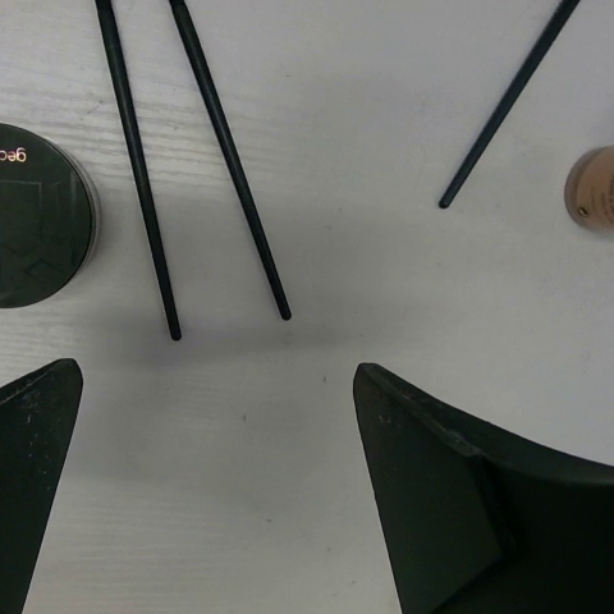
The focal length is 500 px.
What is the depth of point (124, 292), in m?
0.203
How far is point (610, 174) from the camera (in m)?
0.196
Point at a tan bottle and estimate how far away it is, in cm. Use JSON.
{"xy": [608, 182], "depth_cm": 19.6}
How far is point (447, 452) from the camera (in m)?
0.086
